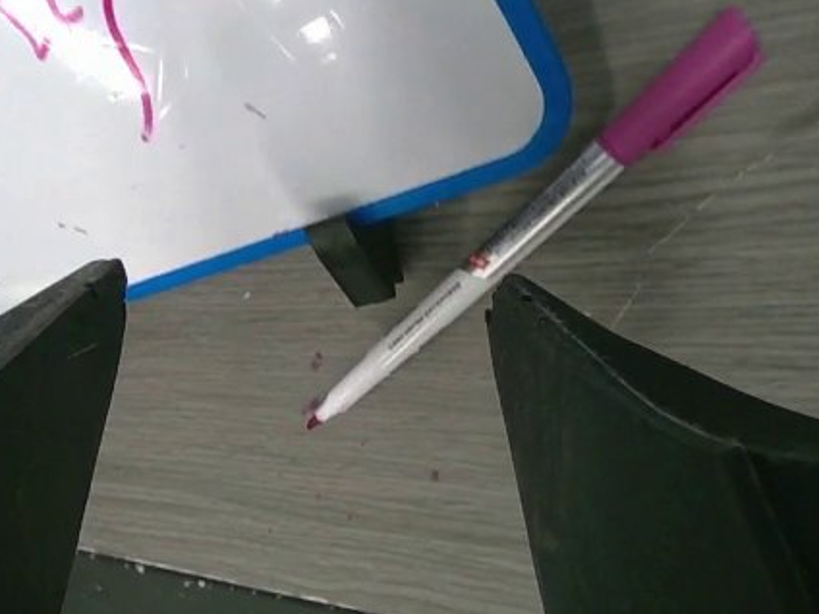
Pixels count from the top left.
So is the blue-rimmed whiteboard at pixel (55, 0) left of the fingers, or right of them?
Left, that's it.
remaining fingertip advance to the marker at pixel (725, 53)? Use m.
About 0.058 m along the axis.
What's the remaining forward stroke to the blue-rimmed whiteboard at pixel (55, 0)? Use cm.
7.4 cm.
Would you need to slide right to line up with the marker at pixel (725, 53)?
Yes
